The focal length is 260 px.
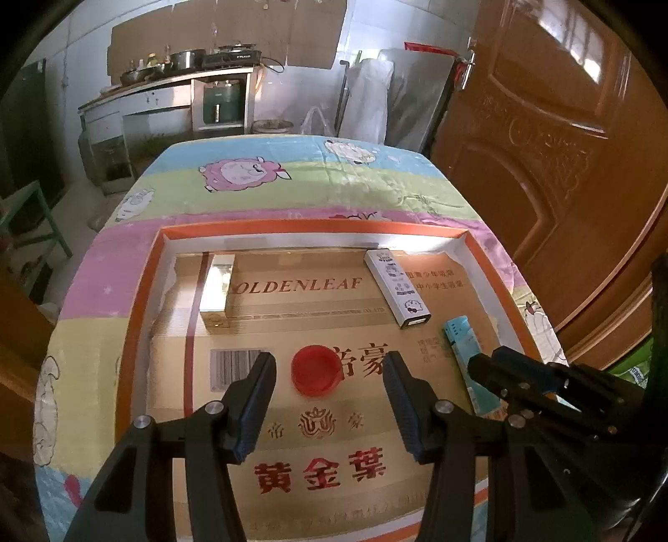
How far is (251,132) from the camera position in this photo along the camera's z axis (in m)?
1.34

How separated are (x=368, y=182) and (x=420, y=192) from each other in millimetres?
85

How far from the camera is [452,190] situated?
392mm

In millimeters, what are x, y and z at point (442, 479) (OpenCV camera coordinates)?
(28, 47, 47)

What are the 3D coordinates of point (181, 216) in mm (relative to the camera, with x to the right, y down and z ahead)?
(-162, -82, 236)

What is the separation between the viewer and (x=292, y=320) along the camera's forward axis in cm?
17.7

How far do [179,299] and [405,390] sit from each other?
0.17 metres

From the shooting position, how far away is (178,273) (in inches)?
7.27

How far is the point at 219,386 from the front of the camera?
5.40 inches

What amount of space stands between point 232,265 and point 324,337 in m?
0.09

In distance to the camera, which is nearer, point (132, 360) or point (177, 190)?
point (132, 360)

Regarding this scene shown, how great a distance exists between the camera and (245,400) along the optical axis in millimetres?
81

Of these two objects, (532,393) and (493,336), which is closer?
(532,393)

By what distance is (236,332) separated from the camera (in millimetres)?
162

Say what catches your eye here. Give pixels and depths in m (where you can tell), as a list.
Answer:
- lighter (459, 338): 0.177 m
- kitchen counter (167, 88)
- gold box (217, 292): 0.159 m
- red bottle cap (315, 371): 0.144 m
- white cartoon-printed box (397, 288): 0.195 m
- wooden door (543, 146)

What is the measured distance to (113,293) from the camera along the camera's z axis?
16.2 centimetres

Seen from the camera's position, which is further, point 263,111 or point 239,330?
point 263,111

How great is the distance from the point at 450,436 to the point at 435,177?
0.46m
